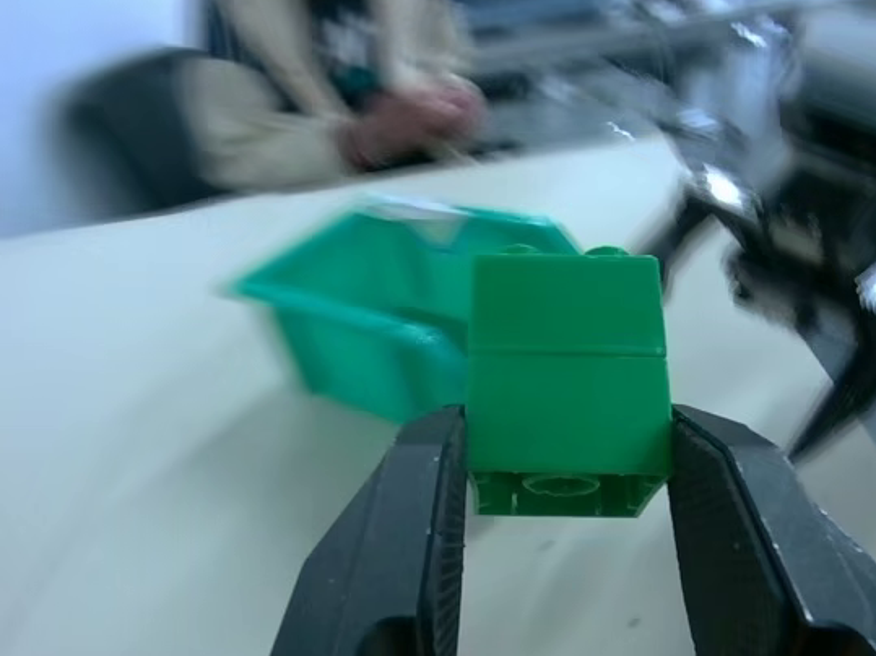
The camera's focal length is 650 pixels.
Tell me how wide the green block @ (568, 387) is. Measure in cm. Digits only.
3.1
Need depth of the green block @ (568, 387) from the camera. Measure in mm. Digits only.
98
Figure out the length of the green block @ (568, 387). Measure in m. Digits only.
0.046
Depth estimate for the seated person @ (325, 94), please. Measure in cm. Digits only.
84.3
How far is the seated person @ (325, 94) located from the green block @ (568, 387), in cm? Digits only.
87.9
